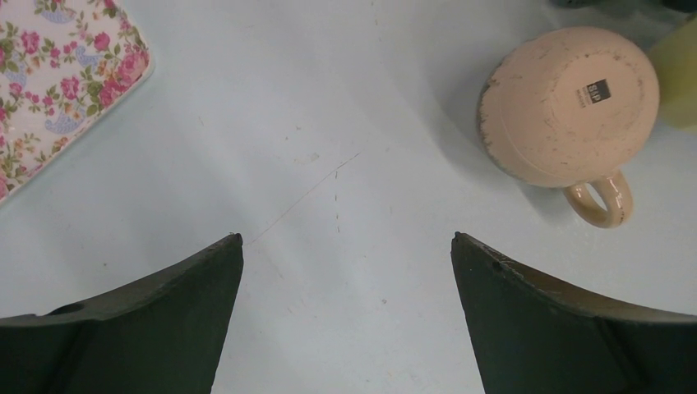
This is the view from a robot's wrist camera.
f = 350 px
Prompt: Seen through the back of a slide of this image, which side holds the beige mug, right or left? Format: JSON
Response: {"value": "left"}

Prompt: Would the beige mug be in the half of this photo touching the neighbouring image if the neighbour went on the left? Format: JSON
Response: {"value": "no"}

